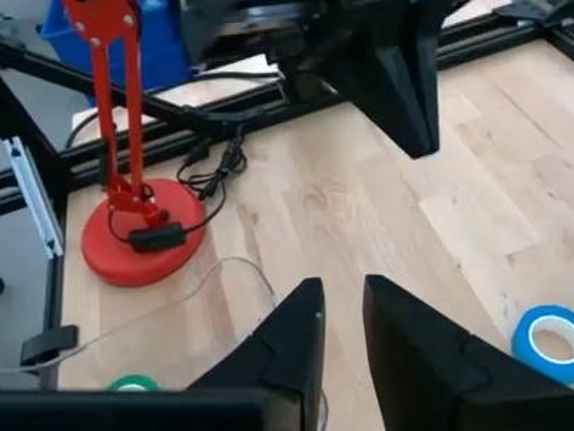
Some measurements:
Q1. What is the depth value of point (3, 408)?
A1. 3.5cm

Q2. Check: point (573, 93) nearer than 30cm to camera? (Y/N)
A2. N

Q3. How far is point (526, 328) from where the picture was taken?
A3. 38.8cm

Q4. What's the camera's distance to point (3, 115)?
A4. 54.2cm

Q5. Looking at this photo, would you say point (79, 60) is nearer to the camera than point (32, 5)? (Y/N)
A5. Y

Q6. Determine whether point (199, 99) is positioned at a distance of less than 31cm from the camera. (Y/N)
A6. N

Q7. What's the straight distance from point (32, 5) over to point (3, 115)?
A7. 330.9cm

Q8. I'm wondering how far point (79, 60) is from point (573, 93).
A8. 206.4cm

